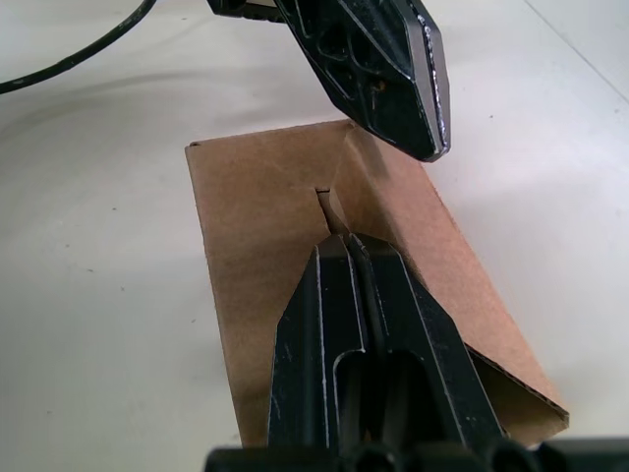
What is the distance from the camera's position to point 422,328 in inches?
2.53

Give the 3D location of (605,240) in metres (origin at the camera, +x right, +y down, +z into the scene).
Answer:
(0.136, 0.002, 0.182)

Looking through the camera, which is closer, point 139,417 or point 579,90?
point 139,417

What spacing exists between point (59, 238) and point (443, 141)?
15.7cm

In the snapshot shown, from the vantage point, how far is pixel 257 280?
0.321 feet

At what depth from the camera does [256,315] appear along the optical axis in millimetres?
93

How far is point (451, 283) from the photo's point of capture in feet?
0.302

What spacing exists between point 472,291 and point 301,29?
8.0 cm

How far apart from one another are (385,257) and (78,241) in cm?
13.9

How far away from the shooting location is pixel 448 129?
0.322 ft

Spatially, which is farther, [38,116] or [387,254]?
[38,116]

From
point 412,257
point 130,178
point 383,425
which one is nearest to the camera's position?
point 383,425

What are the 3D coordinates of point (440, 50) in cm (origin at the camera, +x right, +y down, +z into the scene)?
(3.0, -4.5, 9.3)

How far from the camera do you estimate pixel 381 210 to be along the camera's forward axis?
0.101m

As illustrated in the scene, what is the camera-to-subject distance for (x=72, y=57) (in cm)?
21.0

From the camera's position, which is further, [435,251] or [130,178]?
[130,178]

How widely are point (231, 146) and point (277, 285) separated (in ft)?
0.151

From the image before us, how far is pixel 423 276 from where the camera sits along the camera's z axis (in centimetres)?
9.0

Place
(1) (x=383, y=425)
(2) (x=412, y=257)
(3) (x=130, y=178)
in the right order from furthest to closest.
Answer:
(3) (x=130, y=178), (2) (x=412, y=257), (1) (x=383, y=425)

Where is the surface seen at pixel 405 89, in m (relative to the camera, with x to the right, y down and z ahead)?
(0.021, -0.035, 0.091)

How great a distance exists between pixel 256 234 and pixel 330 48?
52 millimetres

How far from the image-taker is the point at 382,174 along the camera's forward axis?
0.108 m

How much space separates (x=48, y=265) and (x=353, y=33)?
14.6 cm
